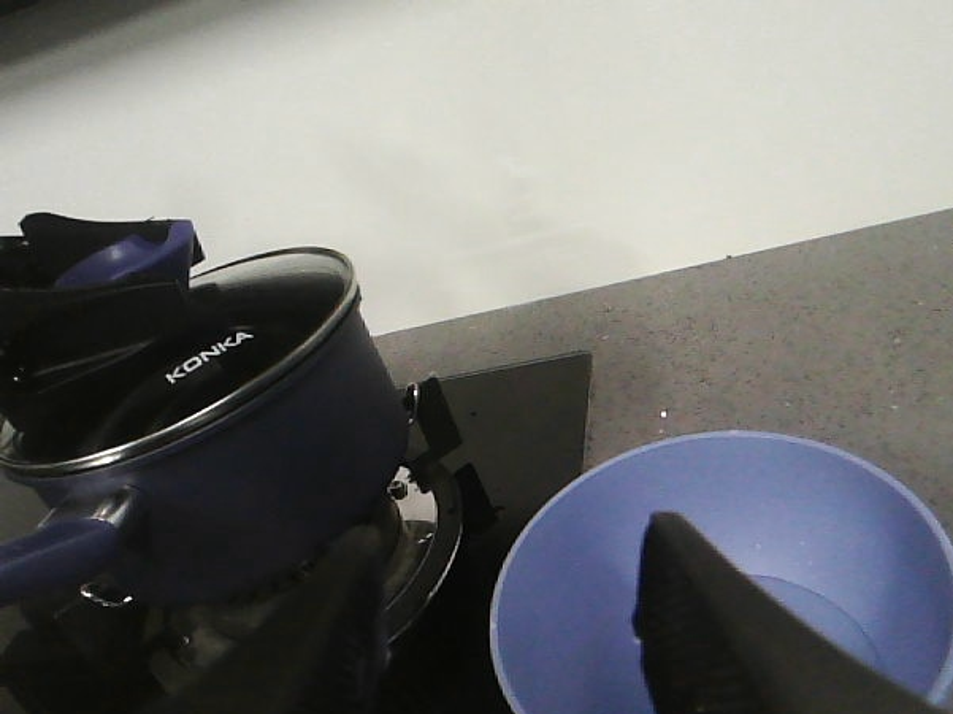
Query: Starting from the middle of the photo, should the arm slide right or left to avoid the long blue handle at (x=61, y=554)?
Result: right
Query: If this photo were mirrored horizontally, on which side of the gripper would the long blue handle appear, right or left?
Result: right
